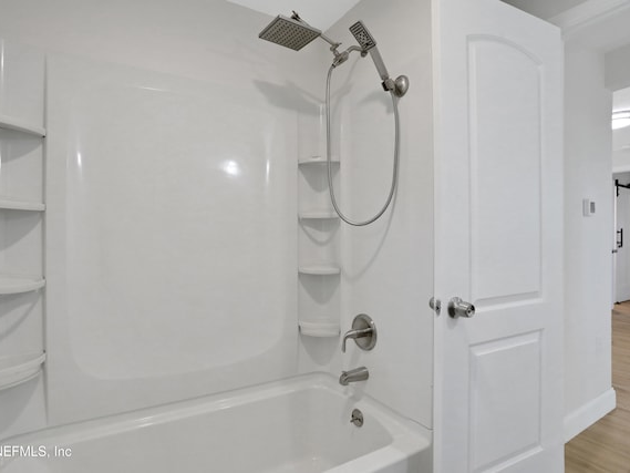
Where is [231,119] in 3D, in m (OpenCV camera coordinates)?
(-0.40, -0.57, 1.66)

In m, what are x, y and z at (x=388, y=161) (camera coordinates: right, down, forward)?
(0.32, -0.33, 1.54)

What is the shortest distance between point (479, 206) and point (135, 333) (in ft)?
4.75

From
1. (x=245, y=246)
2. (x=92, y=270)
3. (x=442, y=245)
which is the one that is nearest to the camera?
(x=442, y=245)

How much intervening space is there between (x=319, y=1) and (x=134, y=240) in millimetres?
1449

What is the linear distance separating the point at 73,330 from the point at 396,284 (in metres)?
1.31

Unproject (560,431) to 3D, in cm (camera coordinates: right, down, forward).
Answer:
(102, 81, 148)

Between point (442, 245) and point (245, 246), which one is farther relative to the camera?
point (245, 246)

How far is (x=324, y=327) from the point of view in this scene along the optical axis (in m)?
1.82

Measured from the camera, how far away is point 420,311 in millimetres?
1390

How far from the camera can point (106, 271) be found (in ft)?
4.55

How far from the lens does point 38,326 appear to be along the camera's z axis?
1.27m

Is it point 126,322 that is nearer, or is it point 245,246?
point 126,322

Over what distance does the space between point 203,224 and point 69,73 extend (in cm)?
77

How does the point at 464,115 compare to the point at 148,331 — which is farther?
the point at 148,331

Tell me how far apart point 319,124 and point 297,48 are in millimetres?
435

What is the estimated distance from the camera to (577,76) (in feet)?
6.68

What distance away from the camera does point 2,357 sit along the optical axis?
120cm

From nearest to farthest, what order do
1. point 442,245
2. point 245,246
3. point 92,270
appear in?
point 442,245 → point 92,270 → point 245,246

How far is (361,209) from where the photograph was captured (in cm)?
170

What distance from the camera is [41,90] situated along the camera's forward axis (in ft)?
4.19

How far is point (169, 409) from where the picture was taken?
1.49 metres

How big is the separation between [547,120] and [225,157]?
4.55ft
